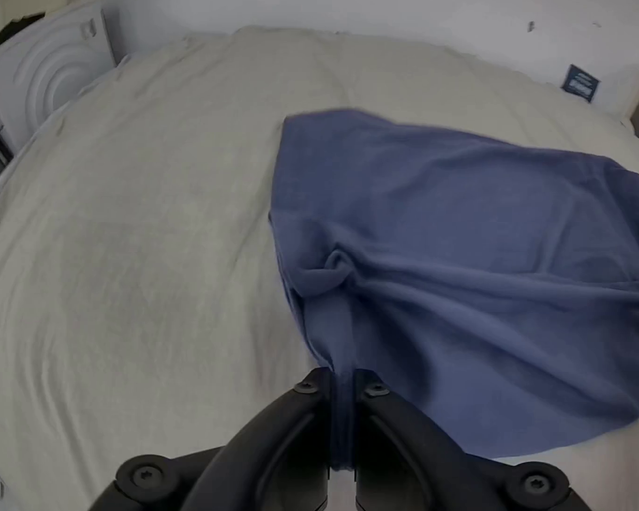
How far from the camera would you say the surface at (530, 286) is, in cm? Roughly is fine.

Roughly 15 cm

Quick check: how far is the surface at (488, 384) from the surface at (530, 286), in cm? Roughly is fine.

Roughly 8 cm

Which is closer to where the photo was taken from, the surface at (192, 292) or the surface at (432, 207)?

The surface at (192, 292)

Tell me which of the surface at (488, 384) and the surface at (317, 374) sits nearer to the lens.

The surface at (317, 374)

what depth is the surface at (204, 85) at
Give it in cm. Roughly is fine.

Roughly 35 cm

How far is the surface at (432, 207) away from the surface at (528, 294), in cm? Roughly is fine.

Roughly 10 cm

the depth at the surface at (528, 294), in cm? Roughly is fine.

Roughly 15 cm

